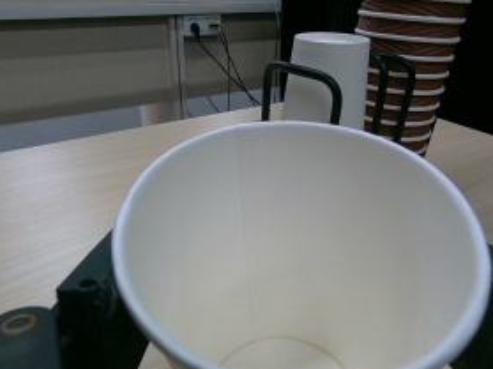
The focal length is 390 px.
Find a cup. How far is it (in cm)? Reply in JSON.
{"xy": [303, 272], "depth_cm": 13.2}
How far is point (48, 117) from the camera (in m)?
1.512
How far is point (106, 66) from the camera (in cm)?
154.5
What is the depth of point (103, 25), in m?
1.472
